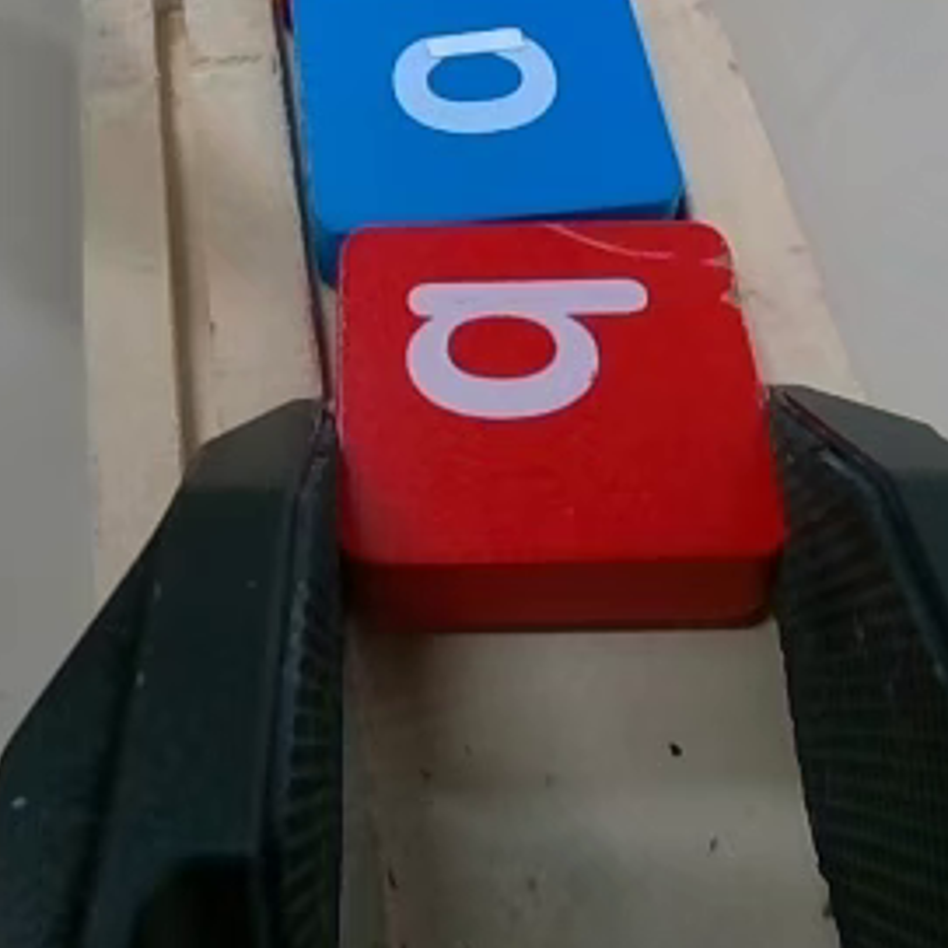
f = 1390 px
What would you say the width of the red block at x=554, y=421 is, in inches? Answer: 1.1 in.
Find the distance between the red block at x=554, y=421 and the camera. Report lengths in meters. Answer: 0.093 m.
